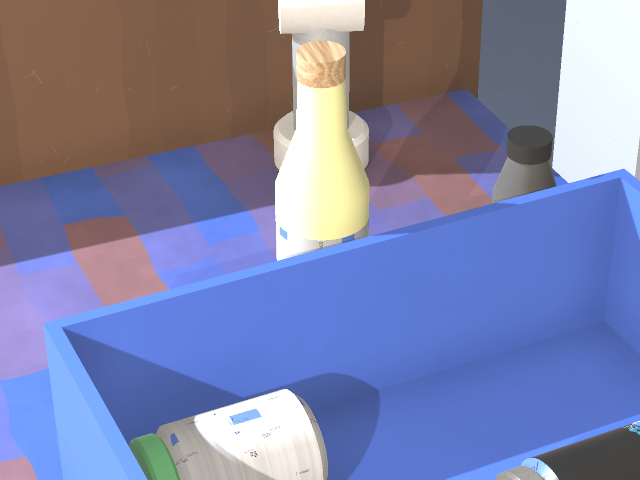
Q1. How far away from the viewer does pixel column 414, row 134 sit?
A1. About 1322 millimeters.

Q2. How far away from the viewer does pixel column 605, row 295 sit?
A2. About 1078 millimeters.

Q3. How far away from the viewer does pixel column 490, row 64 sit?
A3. About 3304 millimeters.

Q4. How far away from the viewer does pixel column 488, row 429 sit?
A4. About 993 millimeters.

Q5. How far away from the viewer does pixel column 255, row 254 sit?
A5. About 1169 millimeters.

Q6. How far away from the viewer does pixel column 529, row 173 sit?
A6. About 1026 millimeters.

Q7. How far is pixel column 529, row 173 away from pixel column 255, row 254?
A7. About 241 millimeters.

